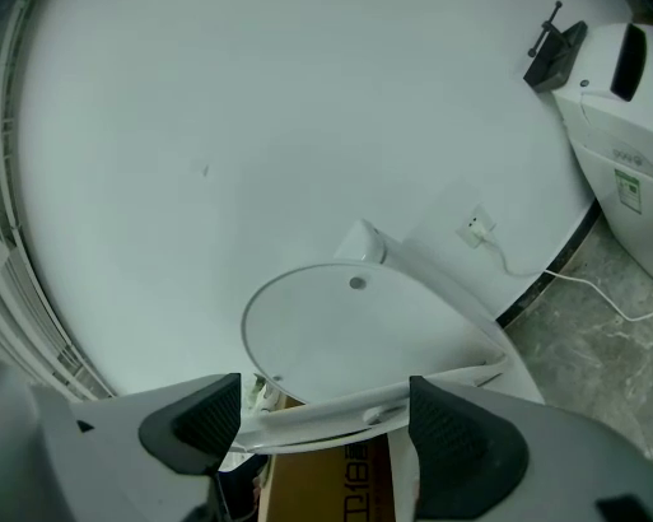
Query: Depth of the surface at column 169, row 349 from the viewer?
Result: ~684 millimetres
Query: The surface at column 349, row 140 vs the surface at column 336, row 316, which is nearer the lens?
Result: the surface at column 336, row 316
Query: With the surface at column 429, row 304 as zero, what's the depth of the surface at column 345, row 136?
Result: ~130 millimetres
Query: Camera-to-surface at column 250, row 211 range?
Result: ~410 millimetres
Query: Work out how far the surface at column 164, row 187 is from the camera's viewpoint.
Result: ~382 millimetres
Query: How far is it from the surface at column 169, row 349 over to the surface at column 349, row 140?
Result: ~1054 millimetres
